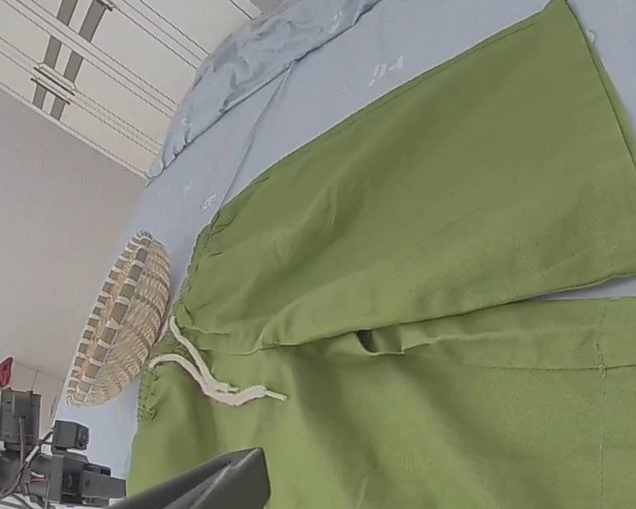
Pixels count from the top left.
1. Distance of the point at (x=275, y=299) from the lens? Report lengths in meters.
Close to 0.355 meters.
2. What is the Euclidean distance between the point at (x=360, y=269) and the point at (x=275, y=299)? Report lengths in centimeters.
That's roughly 11.0 centimeters.
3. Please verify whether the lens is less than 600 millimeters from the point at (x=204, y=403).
Yes.
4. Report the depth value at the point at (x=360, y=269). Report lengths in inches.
Somewhere near 10.6 inches.
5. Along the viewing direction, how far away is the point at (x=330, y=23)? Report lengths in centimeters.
Roughly 67.2 centimeters.
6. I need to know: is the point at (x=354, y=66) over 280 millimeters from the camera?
Yes.
